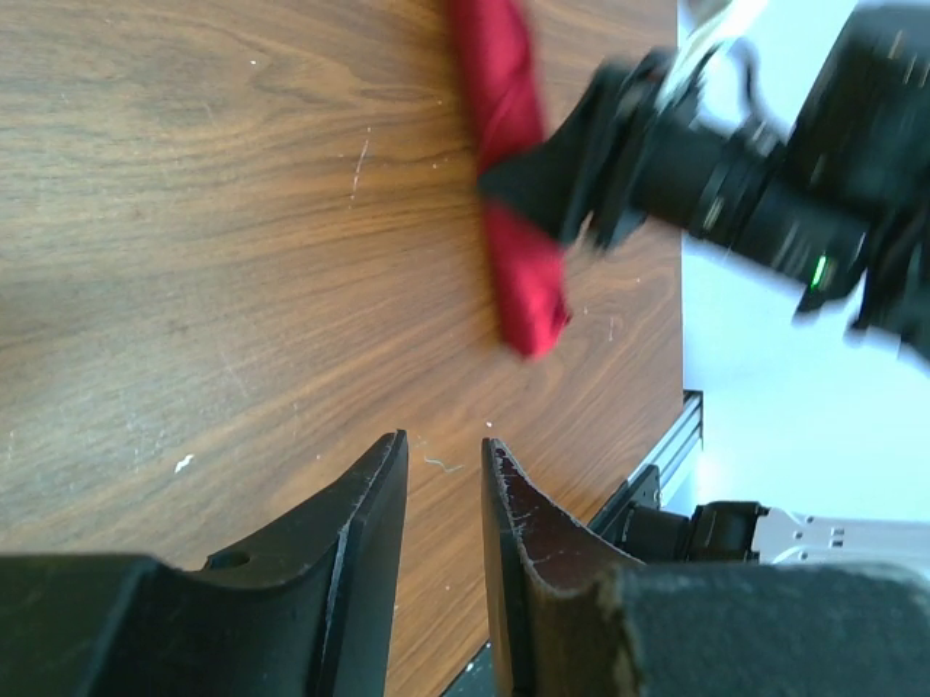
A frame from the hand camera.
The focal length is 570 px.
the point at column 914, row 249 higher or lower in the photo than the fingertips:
Higher
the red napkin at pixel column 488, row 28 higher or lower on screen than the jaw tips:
Higher
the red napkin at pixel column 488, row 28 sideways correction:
Right: 1.8 cm
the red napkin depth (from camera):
31.7 cm
